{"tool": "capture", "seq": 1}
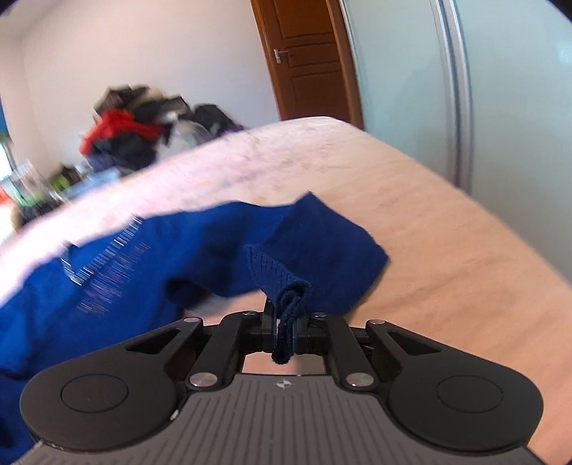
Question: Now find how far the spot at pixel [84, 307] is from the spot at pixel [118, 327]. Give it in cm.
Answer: approx. 9.1 centimetres

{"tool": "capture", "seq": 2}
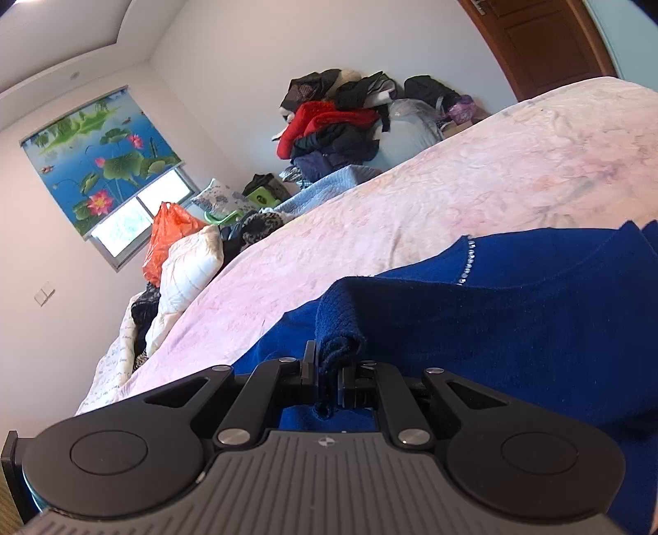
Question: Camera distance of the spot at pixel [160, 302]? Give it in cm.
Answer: approx. 102.6 centimetres

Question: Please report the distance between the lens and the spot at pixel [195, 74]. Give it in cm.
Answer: approx. 237.8 centimetres

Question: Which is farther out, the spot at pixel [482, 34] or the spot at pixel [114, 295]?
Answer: the spot at pixel [114, 295]

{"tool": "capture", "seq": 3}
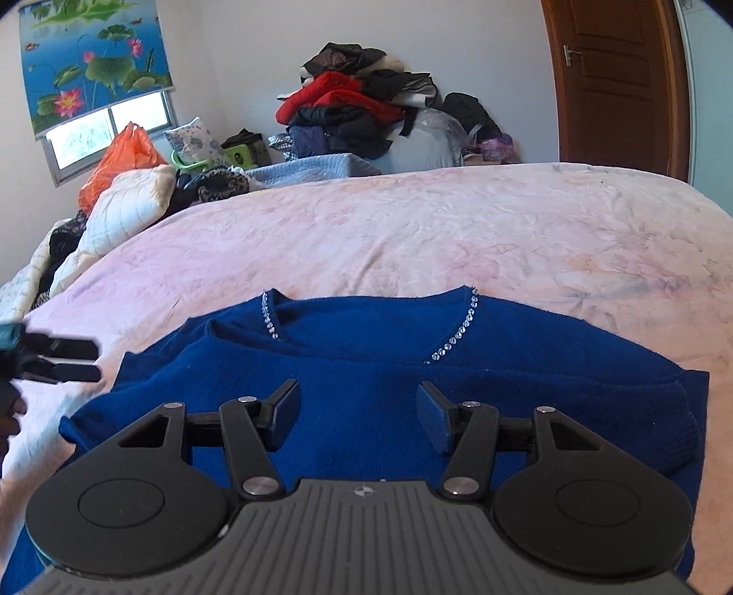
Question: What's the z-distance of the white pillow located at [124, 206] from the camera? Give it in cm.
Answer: approx. 74.3 centimetres

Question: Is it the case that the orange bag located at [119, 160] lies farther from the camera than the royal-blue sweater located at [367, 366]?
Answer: yes

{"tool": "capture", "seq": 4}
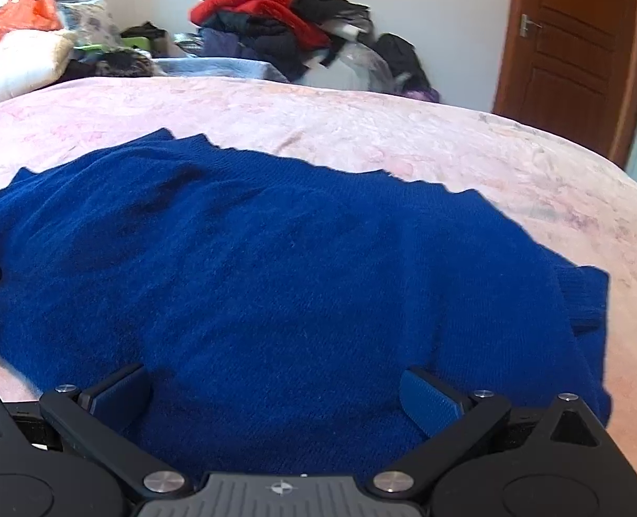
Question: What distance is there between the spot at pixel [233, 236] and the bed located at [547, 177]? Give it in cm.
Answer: approx. 39.4 centimetres

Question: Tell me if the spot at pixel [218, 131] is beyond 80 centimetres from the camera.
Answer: no

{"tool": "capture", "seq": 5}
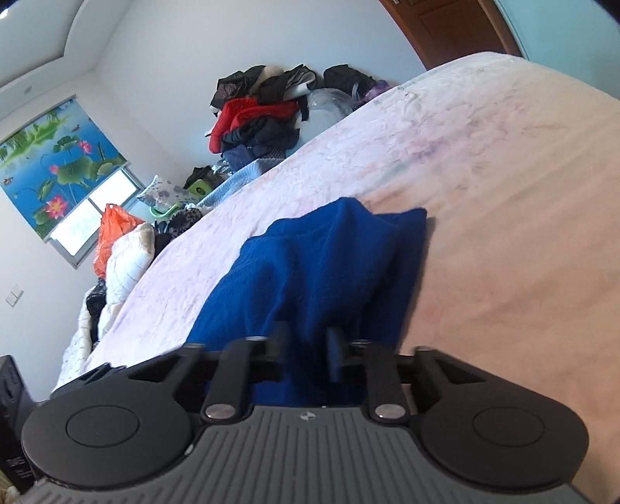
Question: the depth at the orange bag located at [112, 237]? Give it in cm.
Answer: approx. 120.9 centimetres

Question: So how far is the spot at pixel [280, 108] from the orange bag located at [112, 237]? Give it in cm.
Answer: approx. 133.2 centimetres

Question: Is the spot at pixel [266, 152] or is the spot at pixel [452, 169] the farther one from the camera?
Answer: the spot at pixel [266, 152]

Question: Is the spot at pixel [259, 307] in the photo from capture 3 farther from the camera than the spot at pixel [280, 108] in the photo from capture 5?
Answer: no

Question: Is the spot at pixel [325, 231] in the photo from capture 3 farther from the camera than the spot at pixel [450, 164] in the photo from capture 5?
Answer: yes

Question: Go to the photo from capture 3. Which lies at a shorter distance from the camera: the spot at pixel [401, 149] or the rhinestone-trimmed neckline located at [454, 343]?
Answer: the rhinestone-trimmed neckline located at [454, 343]

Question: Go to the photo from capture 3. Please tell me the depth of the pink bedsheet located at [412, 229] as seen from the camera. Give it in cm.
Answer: approx. 40.6 centimetres

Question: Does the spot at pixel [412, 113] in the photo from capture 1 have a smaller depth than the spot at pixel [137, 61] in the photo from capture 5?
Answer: yes

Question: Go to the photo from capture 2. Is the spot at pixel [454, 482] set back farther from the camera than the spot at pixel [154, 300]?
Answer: no

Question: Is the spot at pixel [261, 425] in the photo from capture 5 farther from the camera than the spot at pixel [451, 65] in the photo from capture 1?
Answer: no

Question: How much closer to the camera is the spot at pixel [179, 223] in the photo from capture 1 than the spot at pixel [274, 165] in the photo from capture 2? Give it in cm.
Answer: 248.5 centimetres

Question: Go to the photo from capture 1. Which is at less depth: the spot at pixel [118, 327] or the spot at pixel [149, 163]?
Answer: the spot at pixel [118, 327]

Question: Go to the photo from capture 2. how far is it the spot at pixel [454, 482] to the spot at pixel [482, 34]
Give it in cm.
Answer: approx. 244.3 centimetres

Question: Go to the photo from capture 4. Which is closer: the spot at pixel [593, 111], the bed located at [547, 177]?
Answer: the bed located at [547, 177]

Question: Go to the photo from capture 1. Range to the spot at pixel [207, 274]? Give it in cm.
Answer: approx. 20.9 centimetres

